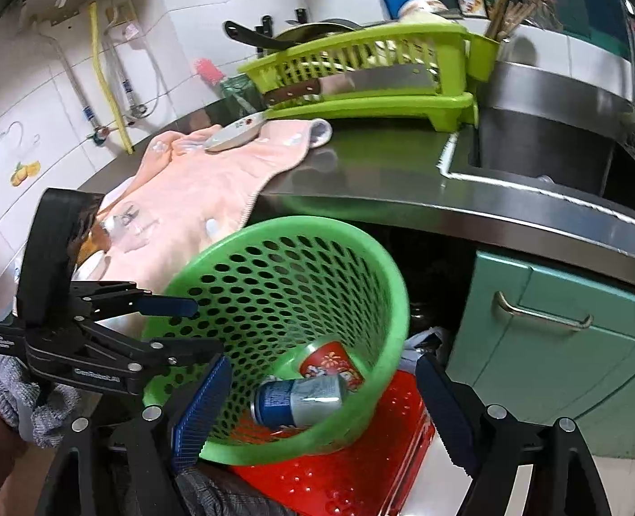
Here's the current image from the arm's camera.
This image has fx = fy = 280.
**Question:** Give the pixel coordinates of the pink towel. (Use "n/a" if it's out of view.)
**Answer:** 196,194

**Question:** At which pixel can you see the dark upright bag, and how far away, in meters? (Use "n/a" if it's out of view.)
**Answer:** n/a

